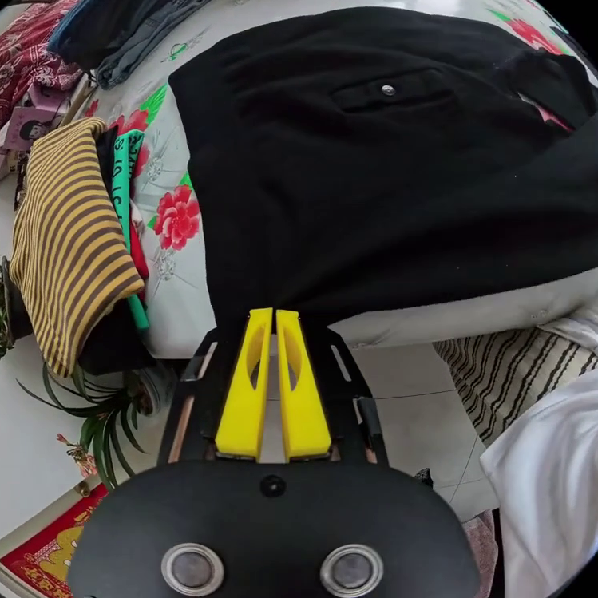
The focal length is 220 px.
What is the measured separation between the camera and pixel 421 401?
3.497 ft

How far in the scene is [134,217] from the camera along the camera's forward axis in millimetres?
271

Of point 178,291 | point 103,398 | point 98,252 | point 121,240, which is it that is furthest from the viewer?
point 103,398

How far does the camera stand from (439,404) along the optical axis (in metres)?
1.038

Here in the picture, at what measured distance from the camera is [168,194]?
0.266 meters

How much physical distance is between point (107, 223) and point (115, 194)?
95mm

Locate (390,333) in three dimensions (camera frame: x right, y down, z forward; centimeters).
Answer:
(9.4, 3.4, 21.8)

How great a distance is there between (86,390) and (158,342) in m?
0.839

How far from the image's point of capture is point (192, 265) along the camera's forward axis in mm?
263

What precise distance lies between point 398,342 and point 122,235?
13.76 inches

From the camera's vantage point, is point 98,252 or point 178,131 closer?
point 98,252

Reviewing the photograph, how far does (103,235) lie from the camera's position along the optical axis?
18.2 centimetres

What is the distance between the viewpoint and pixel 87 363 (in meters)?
0.254

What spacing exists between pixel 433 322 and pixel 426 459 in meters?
1.391

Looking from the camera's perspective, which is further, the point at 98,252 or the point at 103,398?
the point at 103,398

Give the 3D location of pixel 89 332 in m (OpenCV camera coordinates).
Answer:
(-0.280, 0.042, 0.216)

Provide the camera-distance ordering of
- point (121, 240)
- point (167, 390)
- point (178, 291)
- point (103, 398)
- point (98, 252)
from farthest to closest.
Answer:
1. point (167, 390)
2. point (103, 398)
3. point (178, 291)
4. point (121, 240)
5. point (98, 252)

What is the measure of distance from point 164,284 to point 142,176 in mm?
189

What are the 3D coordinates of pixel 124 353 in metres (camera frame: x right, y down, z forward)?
(-0.273, 0.083, 0.279)

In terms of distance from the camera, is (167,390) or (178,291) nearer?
(178,291)

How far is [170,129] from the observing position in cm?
24.7

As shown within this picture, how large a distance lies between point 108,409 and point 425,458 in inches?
69.08

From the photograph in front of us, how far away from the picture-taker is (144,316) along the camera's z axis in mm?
292
